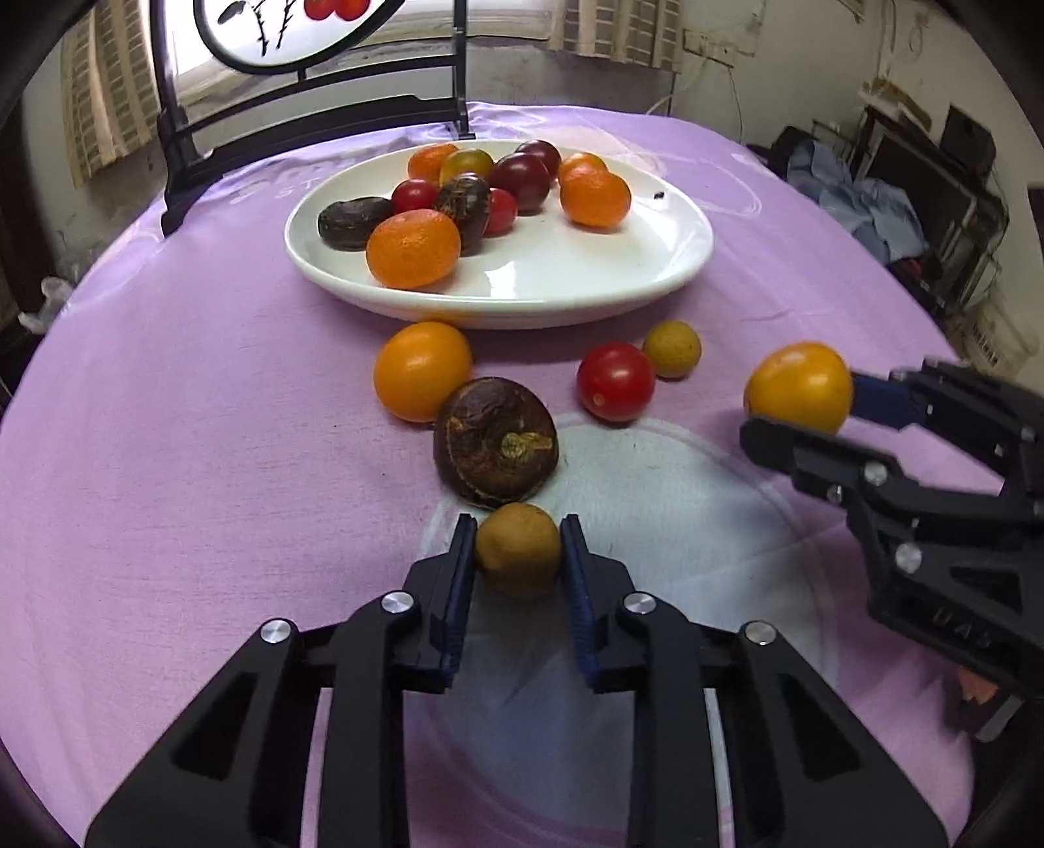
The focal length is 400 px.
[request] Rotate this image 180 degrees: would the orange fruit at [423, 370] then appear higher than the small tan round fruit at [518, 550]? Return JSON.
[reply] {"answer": "no"}
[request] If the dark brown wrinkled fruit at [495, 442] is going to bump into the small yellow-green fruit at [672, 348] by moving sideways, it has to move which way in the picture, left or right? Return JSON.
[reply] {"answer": "right"}
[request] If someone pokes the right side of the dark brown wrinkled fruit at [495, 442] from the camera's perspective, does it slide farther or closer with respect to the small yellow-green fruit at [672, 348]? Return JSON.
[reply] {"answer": "farther"}
